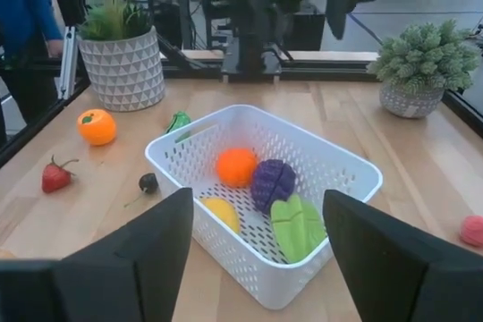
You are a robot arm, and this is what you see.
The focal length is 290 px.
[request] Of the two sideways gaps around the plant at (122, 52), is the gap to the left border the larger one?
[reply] no
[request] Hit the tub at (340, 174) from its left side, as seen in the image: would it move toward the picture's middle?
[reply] no
